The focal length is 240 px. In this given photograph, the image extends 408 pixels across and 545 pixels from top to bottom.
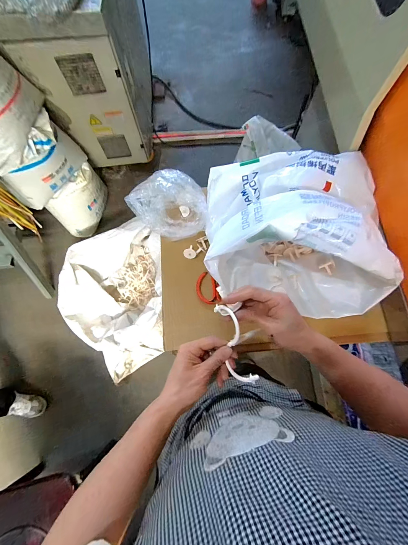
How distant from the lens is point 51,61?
915 millimetres

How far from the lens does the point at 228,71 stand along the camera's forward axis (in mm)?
1971

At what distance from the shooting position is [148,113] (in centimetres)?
147.6

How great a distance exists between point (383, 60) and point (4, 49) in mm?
1195

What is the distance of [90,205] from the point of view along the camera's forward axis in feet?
4.26

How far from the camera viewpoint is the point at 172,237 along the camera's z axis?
26.09 inches

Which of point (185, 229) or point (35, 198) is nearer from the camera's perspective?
point (185, 229)

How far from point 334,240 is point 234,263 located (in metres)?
0.23

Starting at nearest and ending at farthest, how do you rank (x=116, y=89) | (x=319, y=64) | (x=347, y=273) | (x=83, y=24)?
(x=347, y=273)
(x=319, y=64)
(x=83, y=24)
(x=116, y=89)

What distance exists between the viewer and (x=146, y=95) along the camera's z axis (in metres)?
1.38

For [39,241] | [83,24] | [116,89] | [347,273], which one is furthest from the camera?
[39,241]

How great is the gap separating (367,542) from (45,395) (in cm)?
141.8

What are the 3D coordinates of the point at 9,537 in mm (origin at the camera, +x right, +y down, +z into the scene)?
(-627, 853, 776)

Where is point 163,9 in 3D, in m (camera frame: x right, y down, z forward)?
(-0.308, -1.999, 1.834)

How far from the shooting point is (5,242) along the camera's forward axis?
1066mm

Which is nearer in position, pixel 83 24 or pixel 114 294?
pixel 83 24

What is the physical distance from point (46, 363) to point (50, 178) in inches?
36.94

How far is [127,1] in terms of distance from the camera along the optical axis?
1032 mm

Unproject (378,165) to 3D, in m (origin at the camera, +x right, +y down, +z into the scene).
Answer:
(0.421, -0.257, 0.581)

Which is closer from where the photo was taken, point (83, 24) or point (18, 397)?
point (83, 24)

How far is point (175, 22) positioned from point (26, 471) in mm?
3038

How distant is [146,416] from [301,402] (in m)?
0.27

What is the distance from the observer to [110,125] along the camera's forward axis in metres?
1.20
